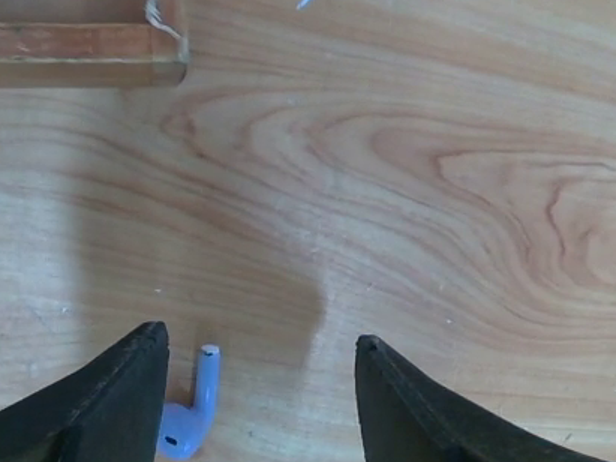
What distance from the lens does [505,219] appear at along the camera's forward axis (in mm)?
181

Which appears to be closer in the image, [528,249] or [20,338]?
[20,338]

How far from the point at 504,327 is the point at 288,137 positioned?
91 mm

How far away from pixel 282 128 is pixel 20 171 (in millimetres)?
69

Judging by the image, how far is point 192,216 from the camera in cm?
15.6

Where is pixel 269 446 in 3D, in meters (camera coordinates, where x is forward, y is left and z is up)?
(0.172, 0.012, -0.065)

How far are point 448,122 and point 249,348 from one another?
86mm

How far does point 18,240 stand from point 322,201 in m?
0.08

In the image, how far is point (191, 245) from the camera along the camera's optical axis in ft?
0.52

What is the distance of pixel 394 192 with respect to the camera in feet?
0.56

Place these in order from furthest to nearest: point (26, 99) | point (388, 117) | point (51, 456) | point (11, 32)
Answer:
point (388, 117), point (26, 99), point (11, 32), point (51, 456)

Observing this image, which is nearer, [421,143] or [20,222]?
[20,222]

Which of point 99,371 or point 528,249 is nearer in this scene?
point 99,371

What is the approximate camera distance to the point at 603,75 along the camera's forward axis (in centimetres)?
18.2

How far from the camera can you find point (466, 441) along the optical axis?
0.262 feet

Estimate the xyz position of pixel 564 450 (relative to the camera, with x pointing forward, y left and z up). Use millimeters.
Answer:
(80, -35, -30)

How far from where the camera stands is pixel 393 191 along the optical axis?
0.559 ft

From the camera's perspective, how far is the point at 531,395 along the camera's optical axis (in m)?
0.19

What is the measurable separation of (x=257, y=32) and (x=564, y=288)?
12.2 cm

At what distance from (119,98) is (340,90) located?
0.06 m

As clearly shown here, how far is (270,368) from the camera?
16.9 centimetres

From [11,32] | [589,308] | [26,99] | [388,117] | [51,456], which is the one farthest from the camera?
[589,308]

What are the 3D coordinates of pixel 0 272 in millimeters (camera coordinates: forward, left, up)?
(145, 80, -11)
